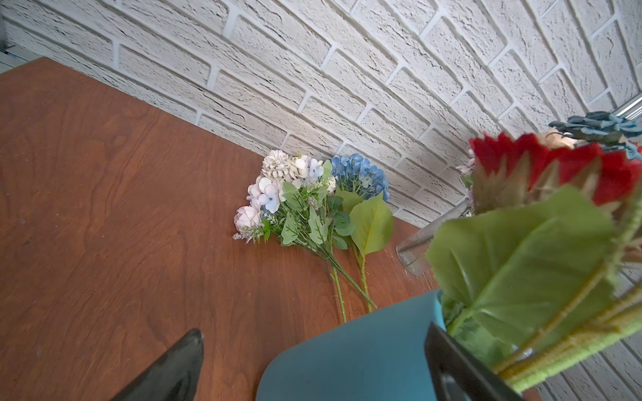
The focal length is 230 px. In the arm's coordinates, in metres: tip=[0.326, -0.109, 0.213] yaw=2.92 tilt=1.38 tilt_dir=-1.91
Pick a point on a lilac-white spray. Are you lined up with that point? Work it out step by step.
Lilac-white spray: at (288, 193)
Going straight down, the gripper lands: below the picture
Error right in the picture ≈ 0.021 m
Error up in the picture ≈ 0.247 m
Picture right, in the arm's axes = (cos(yaw), sin(yaw)) = (cos(2.92), sin(2.92)) = (-0.976, 0.220)
Picture up, in the arm's axes = (-sin(yaw), cos(yaw)) = (-0.220, -0.976)
Move = error right × picture right + error up × picture up = 0.021 × (-0.976, 0.220) + 0.247 × (-0.220, -0.976) = (-0.075, -0.236) m
New position = tip + move = (0.326, -0.109) + (-0.075, -0.236) = (0.251, -0.345) m
Distance to move = √((-0.075)² + (-0.236)²) = 0.248 m
Lined up (within 0.02 m)? 0.248 ≥ 0.02, so no
